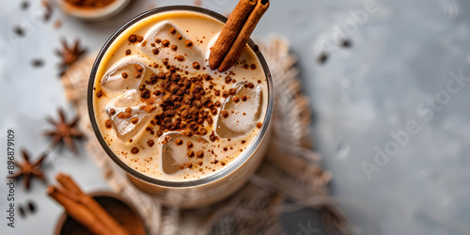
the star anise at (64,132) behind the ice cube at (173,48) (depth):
0.069 meters.
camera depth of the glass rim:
0.298 meters.
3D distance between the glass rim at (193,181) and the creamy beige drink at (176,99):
0.037 meters.
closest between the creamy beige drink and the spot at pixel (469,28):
The creamy beige drink.
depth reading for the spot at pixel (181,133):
0.301 meters.
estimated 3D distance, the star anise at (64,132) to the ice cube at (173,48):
0.103 meters.
